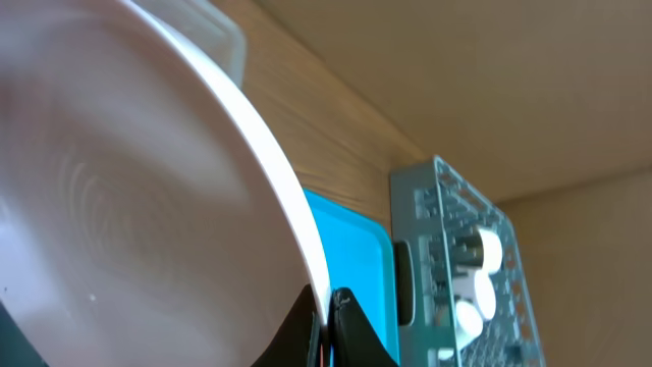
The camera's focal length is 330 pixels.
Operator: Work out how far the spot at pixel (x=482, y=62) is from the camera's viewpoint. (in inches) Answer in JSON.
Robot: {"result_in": 24.8}
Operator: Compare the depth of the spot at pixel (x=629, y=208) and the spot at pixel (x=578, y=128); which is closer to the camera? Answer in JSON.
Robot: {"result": "spot at pixel (x=578, y=128)"}
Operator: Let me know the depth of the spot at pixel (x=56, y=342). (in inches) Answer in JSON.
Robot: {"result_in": 5.4}
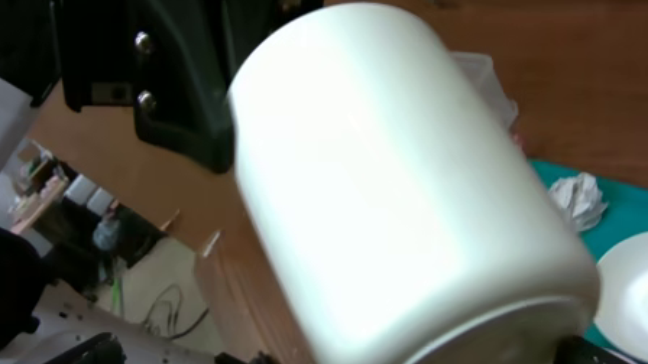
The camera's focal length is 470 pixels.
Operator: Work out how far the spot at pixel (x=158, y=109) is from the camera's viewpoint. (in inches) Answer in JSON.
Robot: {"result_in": 6.3}
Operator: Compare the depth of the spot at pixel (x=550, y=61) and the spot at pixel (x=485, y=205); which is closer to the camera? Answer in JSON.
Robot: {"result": "spot at pixel (x=485, y=205)"}
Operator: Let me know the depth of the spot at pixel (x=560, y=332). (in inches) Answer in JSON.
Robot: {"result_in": 3.5}
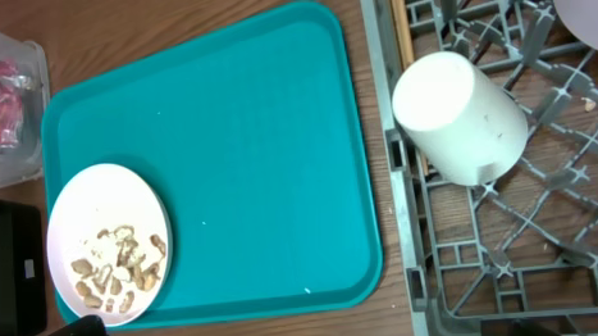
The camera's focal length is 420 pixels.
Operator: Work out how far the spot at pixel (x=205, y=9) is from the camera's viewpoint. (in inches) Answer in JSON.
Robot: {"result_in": 19.1}
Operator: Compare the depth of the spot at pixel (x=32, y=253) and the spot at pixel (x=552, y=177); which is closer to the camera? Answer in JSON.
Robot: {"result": "spot at pixel (x=552, y=177)"}
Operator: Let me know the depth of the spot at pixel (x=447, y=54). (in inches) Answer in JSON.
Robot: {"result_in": 10.6}
